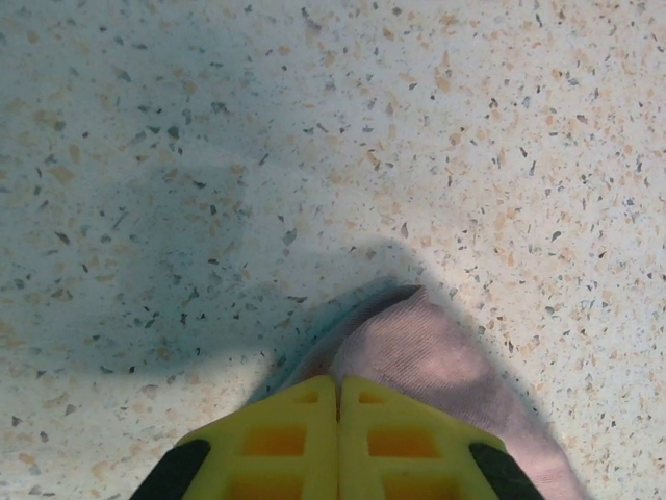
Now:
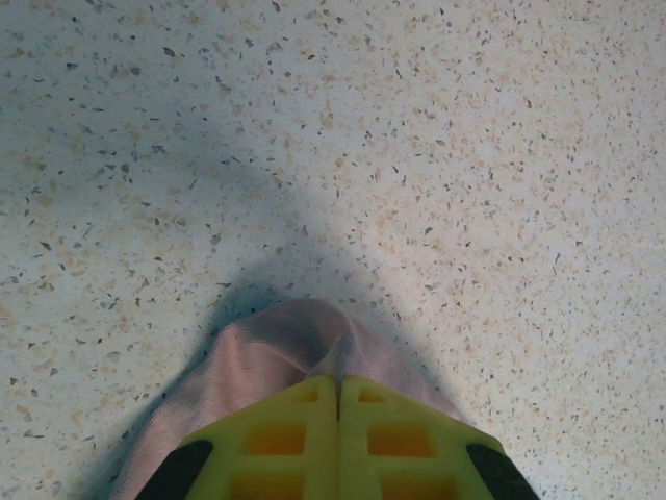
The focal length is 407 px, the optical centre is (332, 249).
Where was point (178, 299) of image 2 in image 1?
[236, 317]
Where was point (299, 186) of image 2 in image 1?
[401, 169]
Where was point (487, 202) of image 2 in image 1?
[630, 201]
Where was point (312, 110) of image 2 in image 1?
[425, 65]
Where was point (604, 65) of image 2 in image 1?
out of view
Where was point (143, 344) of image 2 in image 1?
[188, 375]
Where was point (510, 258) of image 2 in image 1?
[650, 275]
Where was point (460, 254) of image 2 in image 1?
[591, 268]
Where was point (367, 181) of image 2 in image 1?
[488, 167]
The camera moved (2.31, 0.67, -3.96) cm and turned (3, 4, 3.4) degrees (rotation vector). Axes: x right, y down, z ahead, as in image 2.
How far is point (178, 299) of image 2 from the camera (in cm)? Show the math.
In image 1: (236, 317)
Lens distortion: small
Corrected for the turn = (236, 317) rotated by (-3, -4, -3.4) degrees = (209, 347)
Shift in y = 347 - 299 = 48 px
Pixels from centre = 347 - 249 = 98 px
Depth = (focal length * move down - pixels from centre * move ahead) / shift = (407 * 0.67 - 98 * (-3.96)) / 48 = (272.69 - (-388.08)) / 48 = 660.77 / 48 = 13.8 cm
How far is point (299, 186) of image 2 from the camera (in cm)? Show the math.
In image 1: (401, 169)
Lens distortion: small
Corrected for the turn = (401, 169) rotated by (-3, -4, -3.4) degrees = (367, 188)
Shift in x = 367 - 299 = 68 px
Pixels from centre = 367 - 332 = 35 px
Depth = (focal length * move right - pixels from centre * move ahead) / shift = (407 * 2.31 - 35 * (-3.96)) / 68 = (940.17 - (-138.6)) / 68 = 1078.77 / 68 = 15.9 cm
